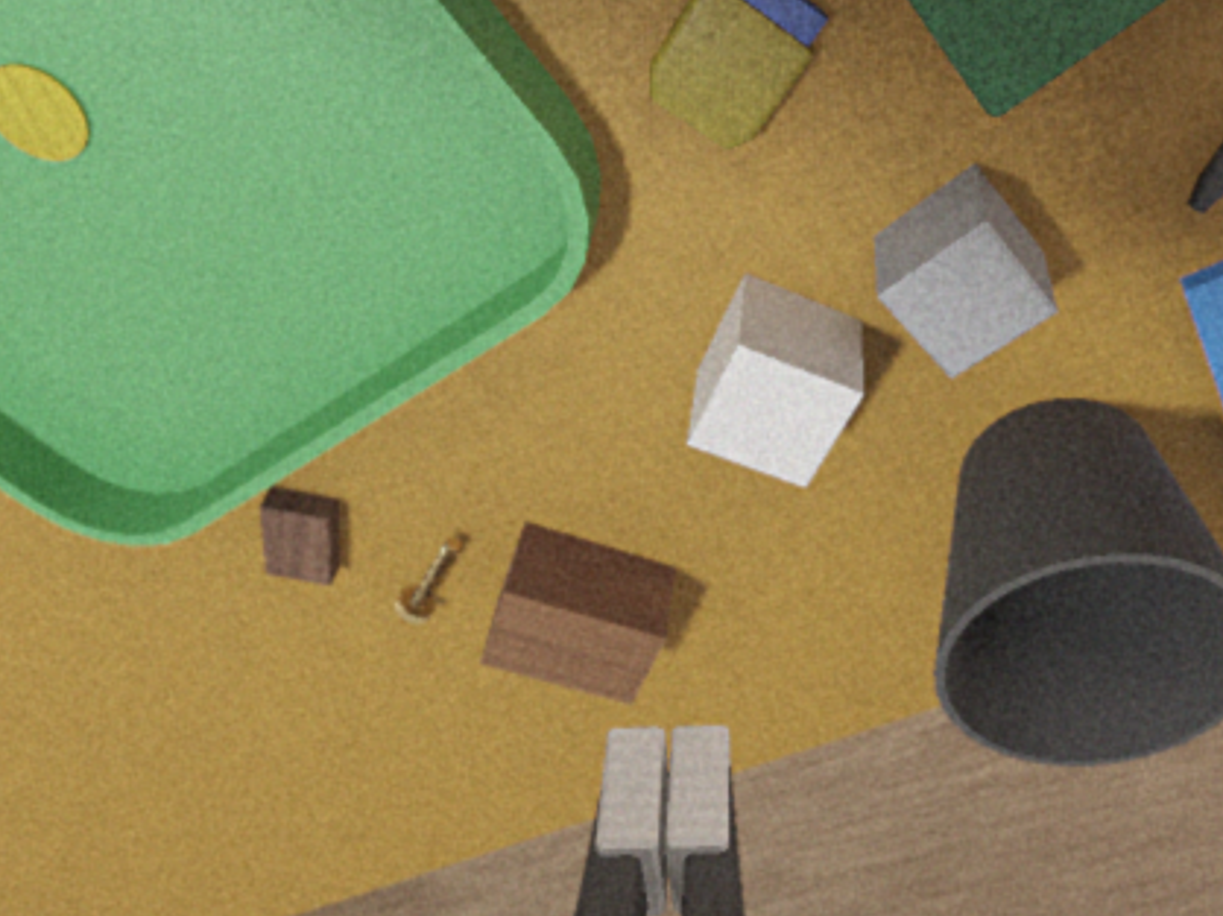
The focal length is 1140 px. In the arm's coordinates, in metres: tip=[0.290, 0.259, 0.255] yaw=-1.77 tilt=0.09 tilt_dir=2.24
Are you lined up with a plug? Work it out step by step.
Plug: at (735, 51)
Going straight down, the gripper lands at: (759, 23)
Offset right in the picture ≈ -0.006 m
Offset up in the picture ≈ -0.006 m
Picture right, in the arm's axes = (cos(yaw), sin(yaw)) = (cos(-1.77), sin(-1.77)) = (-0.198, -0.980)
Picture up, in the arm's axes = (-sin(yaw), cos(yaw)) = (0.980, -0.198)
Move = offset right × picture right + offset up × picture up = -0.006 × (-0.198, -0.980) + (-0.006) × (0.980, -0.198) = (-0.005, 0.007) m
New position = tip + move = (0.290, 0.259) + (-0.005, 0.007) = (0.285, 0.266) m
Length of the move = √((-0.005)² + 0.007²) = 0.009 m
Lined up (within 0.02 m)? 0.009 < 0.02, so yes
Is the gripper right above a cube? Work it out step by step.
Cube: at (964, 273)
Going straight down, the gripper lands at: (759, 23)
Offset right in the picture ≈ 0.051 m
Offset up in the picture ≈ -0.053 m
Picture right, in the arm's axes = (cos(yaw), sin(yaw)) = (cos(-1.77), sin(-1.77)) = (-0.198, -0.980)
Picture up, in the arm's axes = (-sin(yaw), cos(yaw)) = (0.980, -0.198)
Move = offset right × picture right + offset up × picture up = 0.051 × (-0.198, -0.980) + (-0.053) × (0.980, -0.198) = (-0.062, -0.039) m
New position = tip + move = (0.290, 0.259) + (-0.062, -0.039) = (0.228, 0.220) m
Length of the move = √((-0.062)² + (-0.039)²) = 0.073 m
Lined up (within 0.02 m)? 0.073 ≥ 0.02, so no
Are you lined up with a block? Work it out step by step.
Block: at (776, 381)
Going straight down, the gripper lands at: (759, 23)
Offset right in the picture ≈ 0.004 m
Offset up in the picture ≈ -0.084 m
Picture right, in the arm's axes = (cos(yaw), sin(yaw)) = (cos(-1.77), sin(-1.77)) = (-0.198, -0.980)
Picture up, in the arm's axes = (-sin(yaw), cos(yaw)) = (0.980, -0.198)
Move = offset right × picture right + offset up × picture up = 0.004 × (-0.198, -0.980) + (-0.084) × (0.980, -0.198) = (-0.083, 0.013) m
New position = tip + move = (0.290, 0.259) + (-0.083, 0.013) = (0.207, 0.272) m
Length of the move = √((-0.083)² + 0.013²) = 0.084 m
Lined up (within 0.02 m)? 0.084 ≥ 0.02, so no
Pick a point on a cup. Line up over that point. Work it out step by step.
Cup: at (1089, 627)
Going straight down, the gripper lands at: (759, 23)
Offset right in the picture ≈ 0.106 m
Offset up in the picture ≈ -0.180 m
Picture right, in the arm's axes = (cos(yaw), sin(yaw)) = (cos(-1.77), sin(-1.77)) = (-0.198, -0.980)
Picture up, in the arm's axes = (-sin(yaw), cos(yaw)) = (0.980, -0.198)
Move = offset right × picture right + offset up × picture up = 0.106 × (-0.198, -0.980) + (-0.180) × (0.980, -0.198) = (-0.197, -0.068) m
New position = tip + move = (0.290, 0.259) + (-0.197, -0.068) = (0.093, 0.191) m
Length of the move = √((-0.197)² + (-0.068)²) = 0.208 m
Already lined up (within 0.02 m)? 0.208 ≥ 0.02, so no
